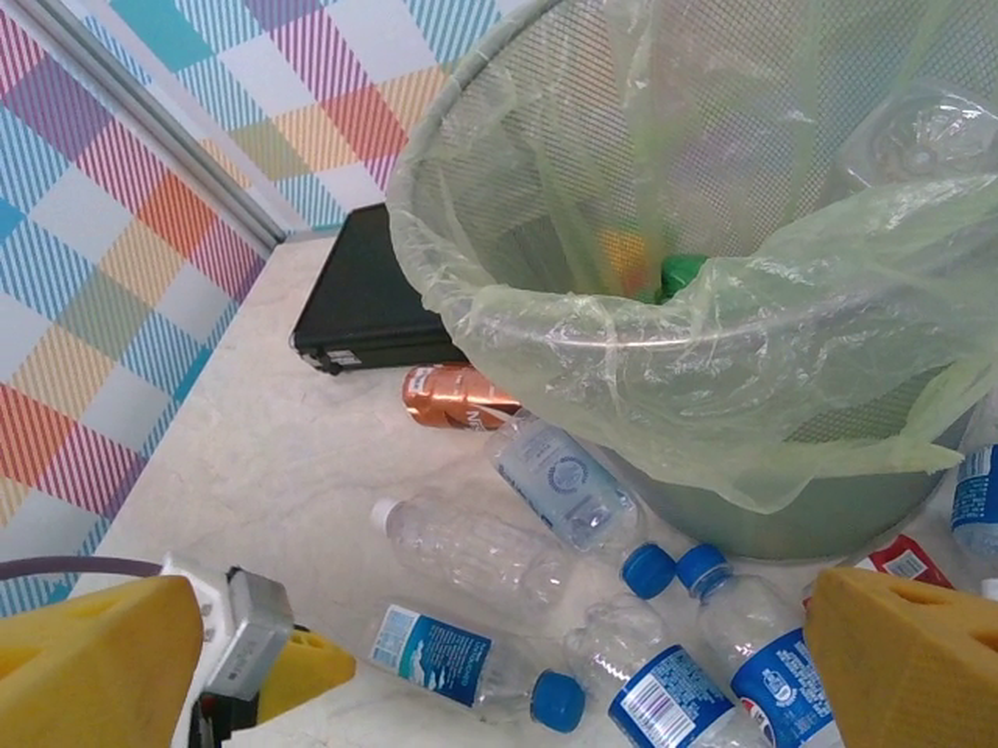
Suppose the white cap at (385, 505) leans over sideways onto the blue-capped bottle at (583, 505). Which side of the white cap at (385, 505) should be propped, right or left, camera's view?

Right

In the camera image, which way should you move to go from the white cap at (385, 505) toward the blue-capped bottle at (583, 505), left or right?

Right

